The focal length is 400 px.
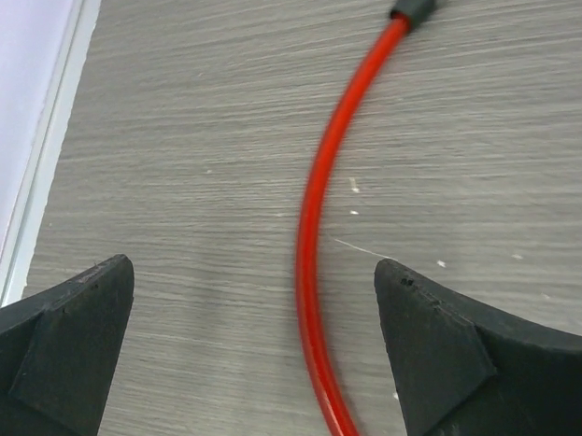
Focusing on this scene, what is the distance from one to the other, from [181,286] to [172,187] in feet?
0.24

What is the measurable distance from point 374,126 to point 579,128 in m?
0.11

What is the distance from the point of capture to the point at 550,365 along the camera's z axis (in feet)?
0.20

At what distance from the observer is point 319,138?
267 mm

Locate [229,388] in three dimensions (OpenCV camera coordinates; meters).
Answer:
(-0.036, 0.099, 0.230)

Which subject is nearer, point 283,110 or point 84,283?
point 84,283

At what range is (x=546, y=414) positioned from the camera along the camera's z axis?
0.06 metres

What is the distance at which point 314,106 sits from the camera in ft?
0.91

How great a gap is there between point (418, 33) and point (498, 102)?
7.1 centimetres

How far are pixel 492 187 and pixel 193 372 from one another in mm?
202

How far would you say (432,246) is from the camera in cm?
22.8

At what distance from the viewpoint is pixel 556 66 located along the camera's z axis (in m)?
0.24

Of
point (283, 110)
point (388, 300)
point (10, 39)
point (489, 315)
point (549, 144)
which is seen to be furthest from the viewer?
point (10, 39)

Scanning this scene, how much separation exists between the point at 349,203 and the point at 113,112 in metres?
0.21

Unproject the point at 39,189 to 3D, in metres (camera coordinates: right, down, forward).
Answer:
(-0.211, -0.024, 0.321)

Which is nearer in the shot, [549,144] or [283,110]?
[549,144]

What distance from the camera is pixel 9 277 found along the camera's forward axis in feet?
1.00

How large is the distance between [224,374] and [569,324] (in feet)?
0.59

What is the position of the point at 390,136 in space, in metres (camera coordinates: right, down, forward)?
(0.061, -0.050, 0.255)

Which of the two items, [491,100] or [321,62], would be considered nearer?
[491,100]

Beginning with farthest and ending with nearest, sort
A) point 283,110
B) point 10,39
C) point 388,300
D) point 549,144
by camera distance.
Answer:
point 10,39, point 283,110, point 549,144, point 388,300

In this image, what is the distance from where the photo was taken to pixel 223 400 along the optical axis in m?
0.23

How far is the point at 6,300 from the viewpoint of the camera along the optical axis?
0.30 meters
